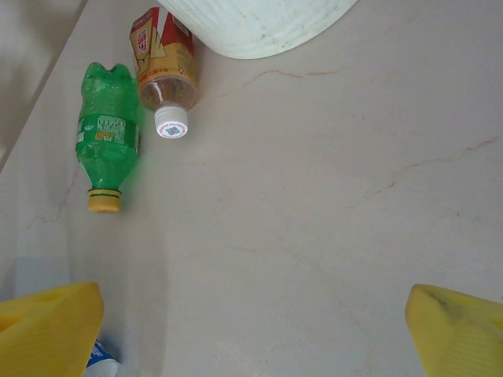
Operator: Along the line the hand is pointing, how far ahead of the fingertips does the bin located at (251, 23) lie in cm? Return JSON.
Robot: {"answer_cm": 21.7}
Operator: pointing at the bin located at (251, 23): required horizontal and vertical move
Answer in cm. Return JSON. Use signs: + is right and up.
Robot: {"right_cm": -0.2, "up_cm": 8.0}
Operator: Is 10 cm more than the distance from the fingertips to the red-labelled bottle located at (166, 64)? Return JSON.
Robot: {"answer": false}
Operator: quick check: the green bottle located at (108, 137) left or right of the tool tip
Return JSON.
Robot: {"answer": "left"}
Operator: Measured only along the gripper's pointing direction, how far away from the fingertips is the green bottle located at (108, 137) in cm? Return JSON.
Robot: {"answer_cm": 22.7}
